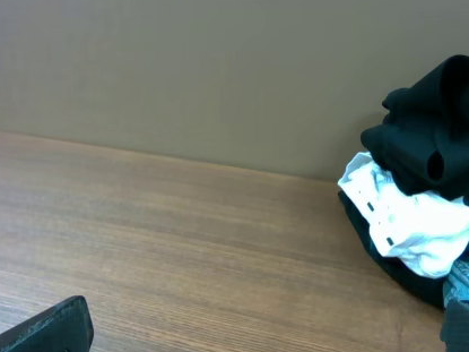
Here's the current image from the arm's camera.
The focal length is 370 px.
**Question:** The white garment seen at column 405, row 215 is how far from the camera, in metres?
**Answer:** 0.362 metres from the camera.

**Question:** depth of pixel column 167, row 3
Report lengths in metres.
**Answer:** Somewhere near 0.569 metres.

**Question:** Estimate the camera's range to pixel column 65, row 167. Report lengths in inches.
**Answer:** Maybe 24.8 inches.

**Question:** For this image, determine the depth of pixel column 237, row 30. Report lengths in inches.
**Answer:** 21.9 inches, roughly.

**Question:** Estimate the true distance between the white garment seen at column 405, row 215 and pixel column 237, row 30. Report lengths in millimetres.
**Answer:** Approximately 365 millimetres.

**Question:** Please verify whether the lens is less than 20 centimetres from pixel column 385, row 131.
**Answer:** no

